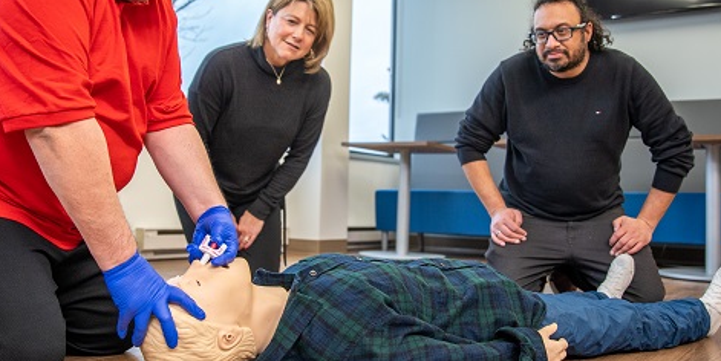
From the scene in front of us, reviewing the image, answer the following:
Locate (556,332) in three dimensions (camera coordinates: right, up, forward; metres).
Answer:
(0.42, -0.32, 1.57)

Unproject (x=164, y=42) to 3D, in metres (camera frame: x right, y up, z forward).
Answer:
(-0.40, 0.28, 1.51)

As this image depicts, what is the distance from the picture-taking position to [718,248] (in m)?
3.92

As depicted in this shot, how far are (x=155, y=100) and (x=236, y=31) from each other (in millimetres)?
3548

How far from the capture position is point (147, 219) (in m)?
4.08

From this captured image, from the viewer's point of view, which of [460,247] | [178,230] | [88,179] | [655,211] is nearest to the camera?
[88,179]

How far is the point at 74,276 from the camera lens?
4.95 feet

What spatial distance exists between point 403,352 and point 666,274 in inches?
123

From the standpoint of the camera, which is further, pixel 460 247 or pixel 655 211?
pixel 460 247

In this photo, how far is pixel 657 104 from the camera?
231 cm

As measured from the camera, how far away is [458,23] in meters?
6.02

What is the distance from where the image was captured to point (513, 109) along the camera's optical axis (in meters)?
2.41

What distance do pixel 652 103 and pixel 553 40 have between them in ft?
1.21

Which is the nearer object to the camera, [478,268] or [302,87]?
[478,268]

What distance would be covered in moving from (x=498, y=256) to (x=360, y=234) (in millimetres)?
3512

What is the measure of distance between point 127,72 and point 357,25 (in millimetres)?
4752

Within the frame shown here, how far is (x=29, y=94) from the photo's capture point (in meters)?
1.08

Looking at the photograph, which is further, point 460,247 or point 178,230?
point 460,247

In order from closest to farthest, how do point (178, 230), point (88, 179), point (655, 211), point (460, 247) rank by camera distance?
1. point (88, 179)
2. point (655, 211)
3. point (178, 230)
4. point (460, 247)

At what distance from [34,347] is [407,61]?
17.4ft

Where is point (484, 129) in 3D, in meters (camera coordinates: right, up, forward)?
(0.41, 0.17, 2.50)

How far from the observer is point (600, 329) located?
1.66m

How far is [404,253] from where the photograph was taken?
4628 mm
